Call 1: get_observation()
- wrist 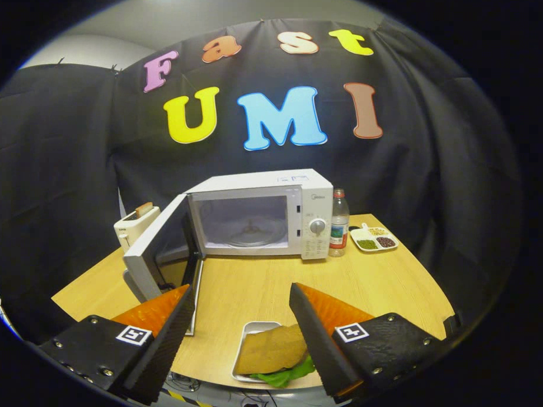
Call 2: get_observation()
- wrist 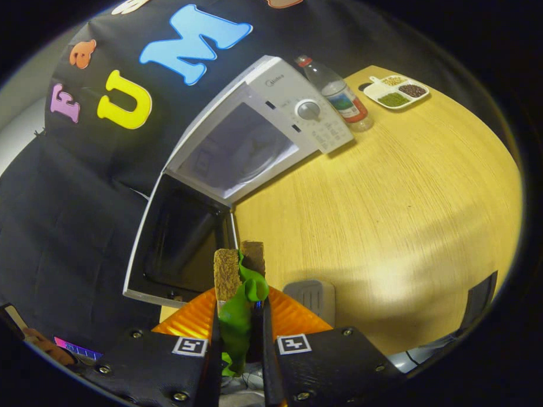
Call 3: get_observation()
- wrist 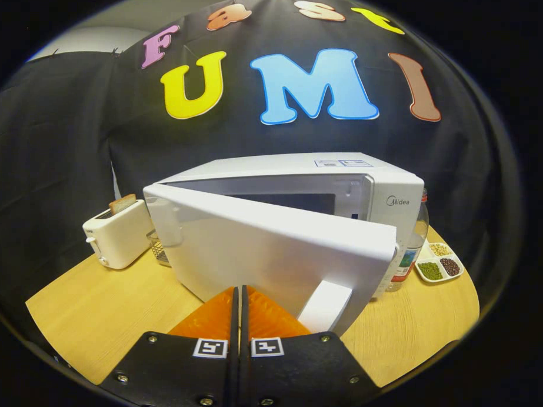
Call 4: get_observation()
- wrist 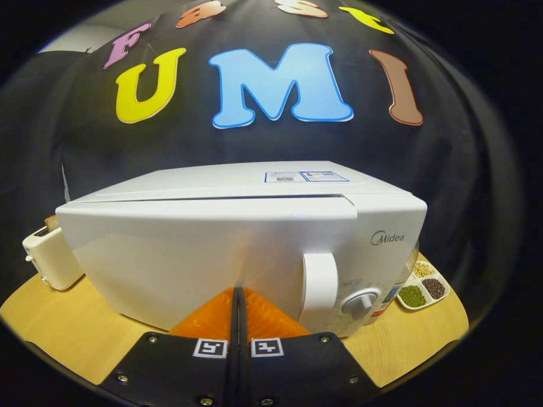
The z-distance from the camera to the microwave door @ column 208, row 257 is 5 inches.
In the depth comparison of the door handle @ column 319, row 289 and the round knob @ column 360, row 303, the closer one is the door handle.
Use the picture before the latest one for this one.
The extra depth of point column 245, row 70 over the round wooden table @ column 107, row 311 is 10 inches.
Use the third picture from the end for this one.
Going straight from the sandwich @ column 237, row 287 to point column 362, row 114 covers 15 inches.
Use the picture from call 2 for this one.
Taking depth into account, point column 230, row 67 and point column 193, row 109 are 10 inches apart.
